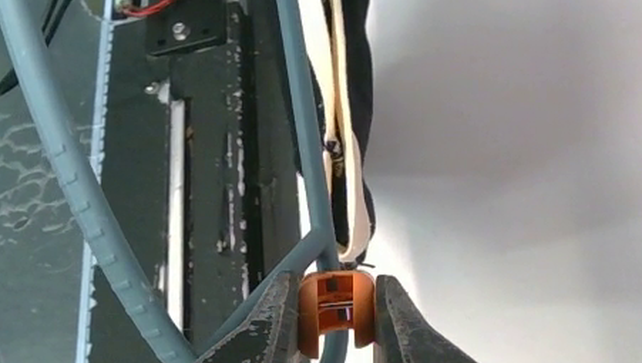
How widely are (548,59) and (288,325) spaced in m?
0.38

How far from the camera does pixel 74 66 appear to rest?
547mm

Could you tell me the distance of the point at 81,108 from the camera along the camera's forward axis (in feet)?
1.72

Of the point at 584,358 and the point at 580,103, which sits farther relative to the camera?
the point at 580,103

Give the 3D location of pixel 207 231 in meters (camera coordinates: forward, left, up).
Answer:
(0.442, 0.081, -0.036)

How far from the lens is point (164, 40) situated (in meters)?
0.52

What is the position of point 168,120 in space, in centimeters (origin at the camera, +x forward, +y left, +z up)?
(49.1, 11.9, 4.8)

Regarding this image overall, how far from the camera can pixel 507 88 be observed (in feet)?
1.40

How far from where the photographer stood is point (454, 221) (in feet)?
1.30

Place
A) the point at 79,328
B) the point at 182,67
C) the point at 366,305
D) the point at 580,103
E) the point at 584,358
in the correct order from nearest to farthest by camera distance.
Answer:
1. the point at 366,305
2. the point at 584,358
3. the point at 580,103
4. the point at 79,328
5. the point at 182,67

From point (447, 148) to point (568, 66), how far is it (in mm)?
102

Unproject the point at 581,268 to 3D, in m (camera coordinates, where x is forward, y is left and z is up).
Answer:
(0.363, -0.158, -0.053)

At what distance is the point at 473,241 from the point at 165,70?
0.29m

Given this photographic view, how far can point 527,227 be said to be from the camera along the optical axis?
383mm

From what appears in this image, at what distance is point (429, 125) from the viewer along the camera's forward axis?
1.420 feet

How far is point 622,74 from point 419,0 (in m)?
0.16

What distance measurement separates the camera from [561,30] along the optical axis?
436mm

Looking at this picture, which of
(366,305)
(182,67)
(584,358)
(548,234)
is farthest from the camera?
(182,67)

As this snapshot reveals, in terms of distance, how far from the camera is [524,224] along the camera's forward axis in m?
0.38

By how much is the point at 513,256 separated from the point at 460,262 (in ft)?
0.11

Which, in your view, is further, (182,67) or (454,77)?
(182,67)

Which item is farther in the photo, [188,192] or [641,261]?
[188,192]

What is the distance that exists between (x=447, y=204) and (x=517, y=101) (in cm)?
8.9
